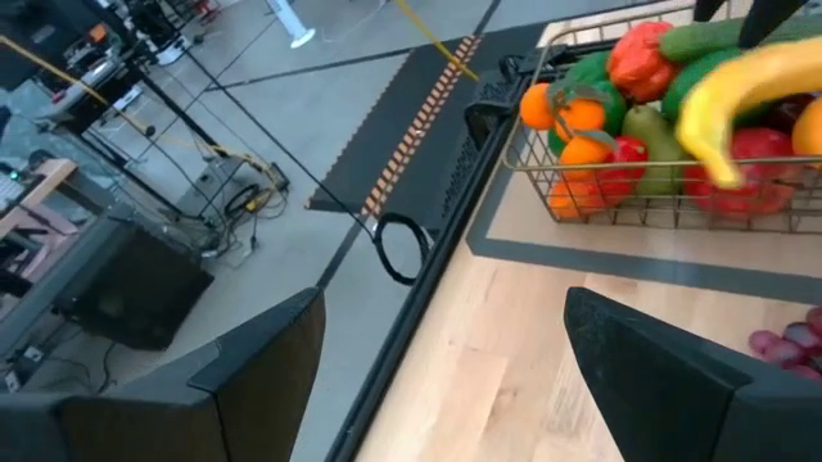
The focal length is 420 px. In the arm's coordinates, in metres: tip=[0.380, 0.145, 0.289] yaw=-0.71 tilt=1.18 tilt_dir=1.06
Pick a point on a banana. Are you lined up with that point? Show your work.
Banana: pixel (775, 72)
Spot straight below the gripper: below the picture
Offset right in the picture ≈ 0.209 m
Offset up in the picture ≈ 0.232 m
Picture right, in the arm's axes = (cos(yaw), sin(yaw)) = (cos(-0.71), sin(-0.71)) = (0.758, -0.652)
Picture up, in the arm's axes = (-sin(yaw), cos(yaw)) = (0.652, 0.758)
Move = offset right × picture right + offset up × picture up = 0.209 × (0.758, -0.652) + 0.232 × (0.652, 0.758) = (0.310, 0.040) m
Target = tip + move = (0.380, 0.145) + (0.310, 0.040) = (0.690, 0.185) m
Distance to move = √(0.310² + 0.040²) = 0.313 m
Lined up (within 0.02 m)? 0.313 ≥ 0.02, so no
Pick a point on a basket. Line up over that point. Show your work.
Basket: pixel (672, 212)
Spot straight below the gripper: below the picture
Offset right in the picture ≈ 0.141 m
Offset up in the picture ≈ 0.245 m
Picture right, in the arm's axes = (cos(yaw), sin(yaw)) = (cos(-0.71), sin(-0.71)) = (0.758, -0.652)
Picture up, in the arm's axes = (-sin(yaw), cos(yaw)) = (0.652, 0.758)
Move = offset right × picture right + offset up × picture up = 0.141 × (0.758, -0.652) + 0.245 × (0.652, 0.758) = (0.267, 0.094) m
Target = tip + move = (0.380, 0.145) + (0.267, 0.094) = (0.647, 0.239) m
Distance to move = √(0.267² + 0.094²) = 0.283 m
Lined up already (within 0.02 m)? 0.283 ≥ 0.02, so no
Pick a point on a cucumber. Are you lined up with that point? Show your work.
Cucumber: pixel (695, 39)
Spot straight below the gripper: below the picture
Offset right in the picture ≈ 0.192 m
Offset up in the picture ≈ 0.312 m
Picture right, in the arm's axes = (cos(yaw), sin(yaw)) = (cos(-0.71), sin(-0.71)) = (0.758, -0.652)
Picture up, in the arm's axes = (-sin(yaw), cos(yaw)) = (0.652, 0.758)
Move = offset right × picture right + offset up × picture up = 0.192 × (0.758, -0.652) + 0.312 × (0.652, 0.758) = (0.349, 0.111) m
Target = tip + move = (0.380, 0.145) + (0.349, 0.111) = (0.729, 0.256) m
Distance to move = √(0.349² + 0.111²) = 0.366 m
Lined up (within 0.02 m)? 0.366 ≥ 0.02, so no
